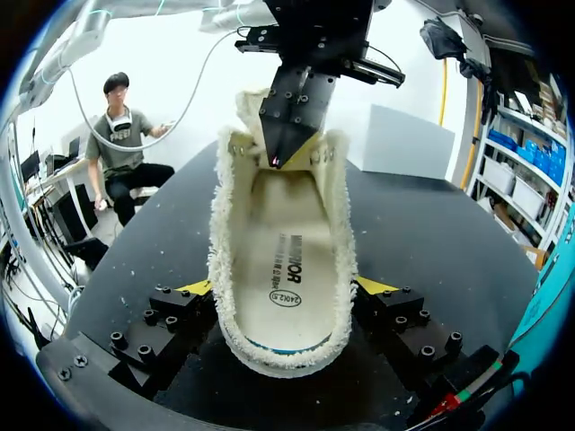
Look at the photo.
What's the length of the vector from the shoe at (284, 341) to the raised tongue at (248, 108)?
About 0.19 metres.
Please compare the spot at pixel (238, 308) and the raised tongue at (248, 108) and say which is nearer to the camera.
The spot at pixel (238, 308).
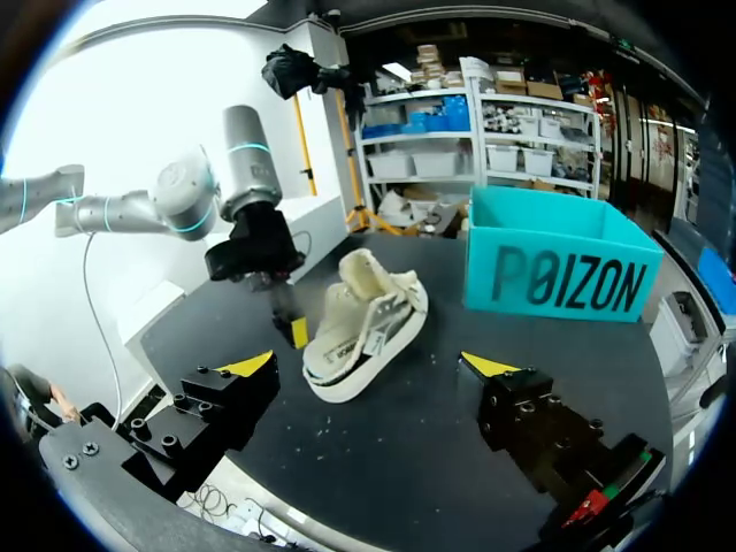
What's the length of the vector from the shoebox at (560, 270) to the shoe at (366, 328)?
About 0.31 metres.
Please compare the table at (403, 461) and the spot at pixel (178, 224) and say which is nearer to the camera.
The table at (403, 461).
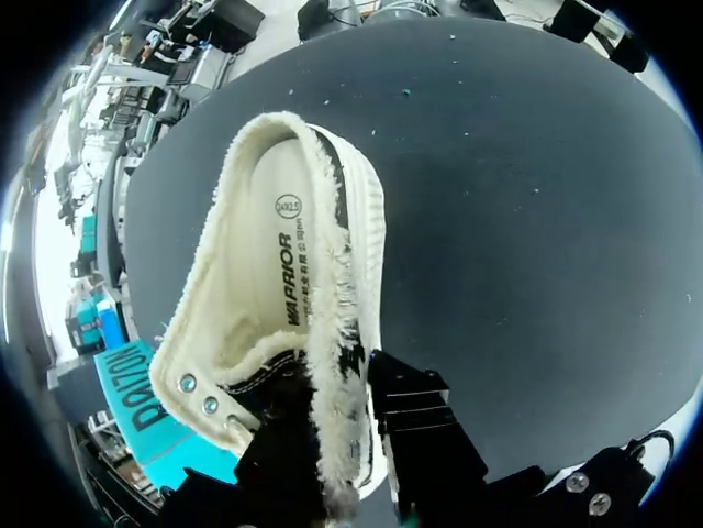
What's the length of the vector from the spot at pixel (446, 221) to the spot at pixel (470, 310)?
About 0.05 metres.
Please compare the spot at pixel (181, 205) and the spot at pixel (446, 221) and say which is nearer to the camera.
The spot at pixel (446, 221).
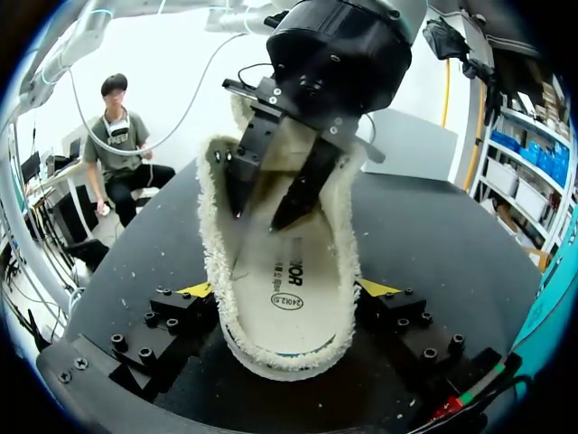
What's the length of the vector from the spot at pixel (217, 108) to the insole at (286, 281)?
About 1.43 metres.
